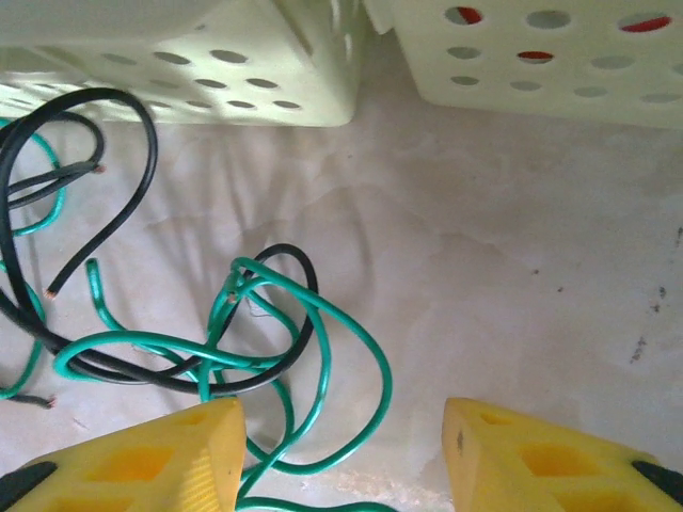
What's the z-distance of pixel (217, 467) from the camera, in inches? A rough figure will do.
Its depth is about 3 inches.
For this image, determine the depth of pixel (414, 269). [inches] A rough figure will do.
Somewhere near 5 inches.
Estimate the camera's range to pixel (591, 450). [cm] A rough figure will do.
The camera is 7 centimetres from pixel (591, 450).
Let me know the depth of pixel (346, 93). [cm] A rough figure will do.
Roughly 12 centimetres from the viewpoint.
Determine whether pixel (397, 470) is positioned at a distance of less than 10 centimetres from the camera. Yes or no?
no
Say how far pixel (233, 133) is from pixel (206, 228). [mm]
Just about 35 millimetres.
